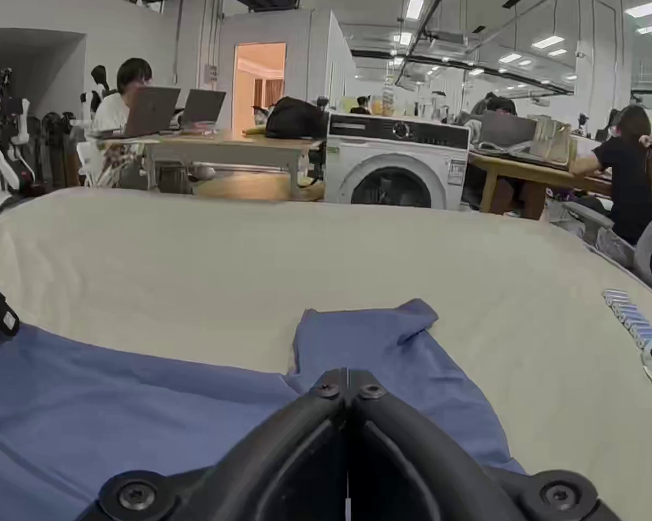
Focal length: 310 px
Compute the depth of point (333,357) in camera coordinates. Roughly is fine.
Approximately 1 foot.

Which is the closer of the two, point (318,48) or point (128,70)?
Point (128,70).

Which of these is closer to the viewer: point (576,215) or point (507,28)?
Point (576,215).

How much depth separates point (109,48) from point (298,58)? Roughly is fine.
Approximately 6 feet.

dist point (128,70) to point (298,58)? Roughly is fine.
Approximately 16 feet.

dist point (109,48) to point (576,215)? Roughly is fine.
Approximately 20 feet.

